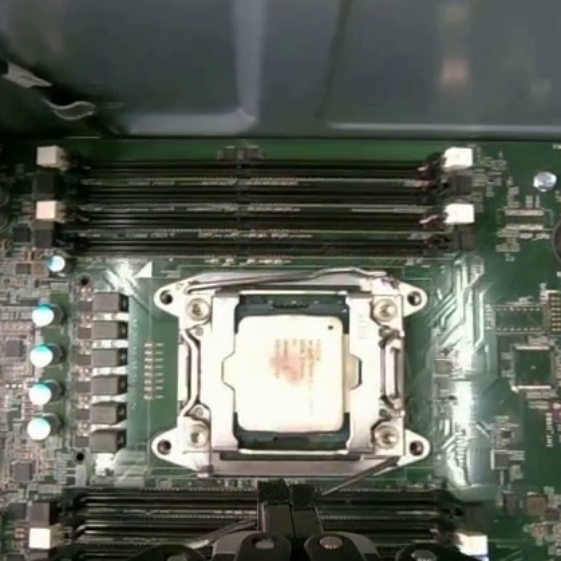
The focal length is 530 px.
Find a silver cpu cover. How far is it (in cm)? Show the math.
Position in the image: (293, 376)
Opposite edges: (178, 375), (402, 370)
Apparent span = √((402 − 178)² + (375 − 370)²) = 224 px
Real span ≈ 8.2 cm
Depth = focal length × real span ÷ apparent span = 530 × 8.2 ÷ 224 = 19.4 cm
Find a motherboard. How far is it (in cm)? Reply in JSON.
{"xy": [172, 323], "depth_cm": 20.2}
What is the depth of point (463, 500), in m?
0.196
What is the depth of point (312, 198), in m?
0.202
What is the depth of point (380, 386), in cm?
19.3
